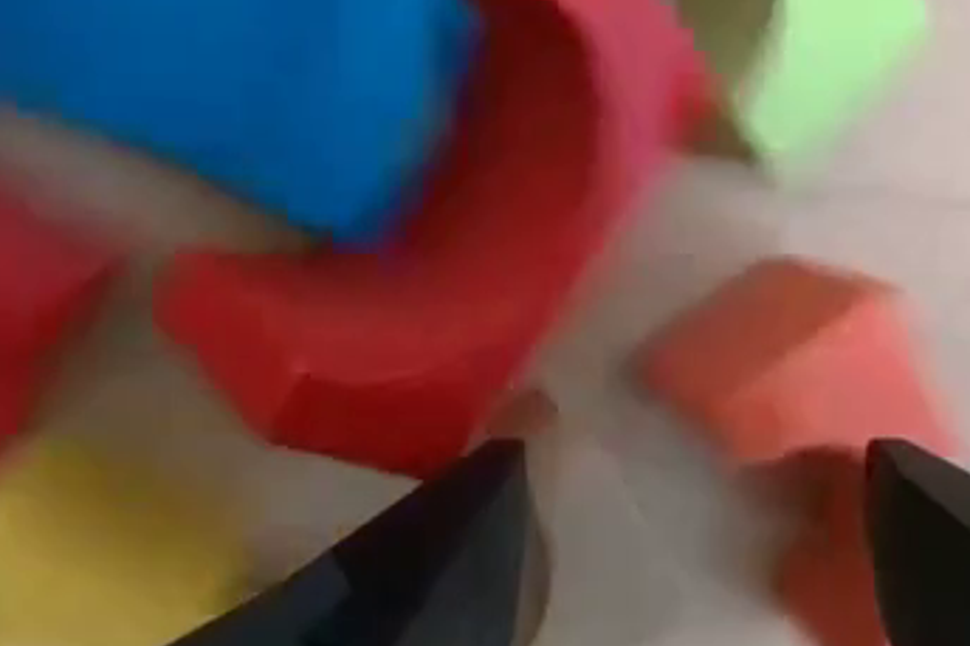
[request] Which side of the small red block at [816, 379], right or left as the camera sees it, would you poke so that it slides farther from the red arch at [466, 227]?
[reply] left
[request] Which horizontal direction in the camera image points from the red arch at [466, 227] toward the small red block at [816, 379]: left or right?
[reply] right
